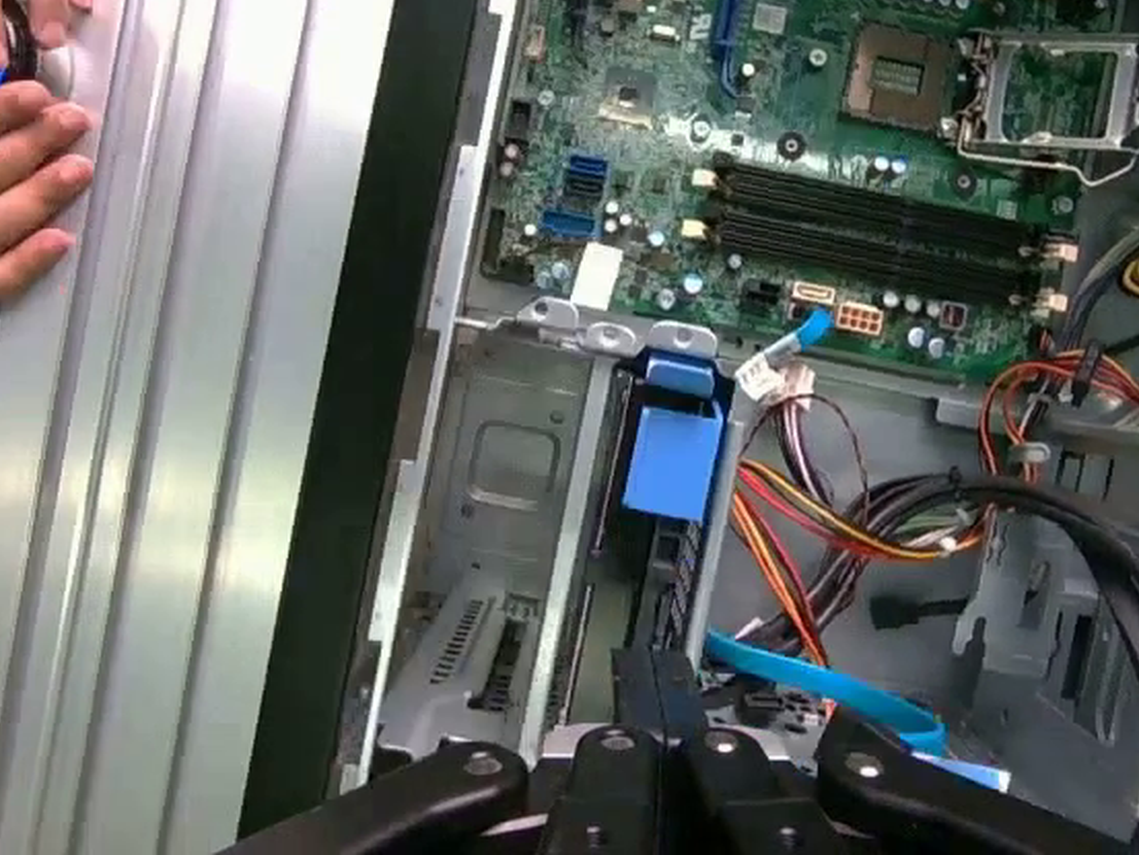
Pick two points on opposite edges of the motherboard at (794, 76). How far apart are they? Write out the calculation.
Actual size ≈ 24.5 cm
Edge pixels: (526, 26), (1126, 138)
Apparent size = √((1126 - 526)² + (138 - 26)²) = 610 px
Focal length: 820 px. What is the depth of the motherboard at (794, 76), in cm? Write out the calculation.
Depth = focal length × actual size / apparent size = 820 × 24.5 / 610 = 32.9 cm
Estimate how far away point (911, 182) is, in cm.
34.3
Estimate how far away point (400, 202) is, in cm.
18.7
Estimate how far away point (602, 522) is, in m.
0.208
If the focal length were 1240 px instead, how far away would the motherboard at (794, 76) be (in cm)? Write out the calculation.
Depth = focal length × actual size / apparent size = 1240 × 24.5 / 610 = 49.8 cm
